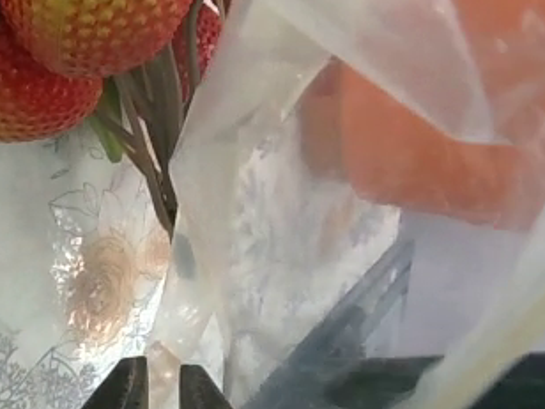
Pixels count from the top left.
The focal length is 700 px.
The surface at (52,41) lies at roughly 12.0 centimeters from the camera.
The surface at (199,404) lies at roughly 11.2 centimeters from the camera.
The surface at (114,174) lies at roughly 22.7 centimeters from the camera.
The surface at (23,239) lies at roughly 18.9 centimeters from the camera.
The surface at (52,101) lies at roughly 14.0 centimeters from the camera.
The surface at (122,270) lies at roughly 24.0 centimeters from the camera.
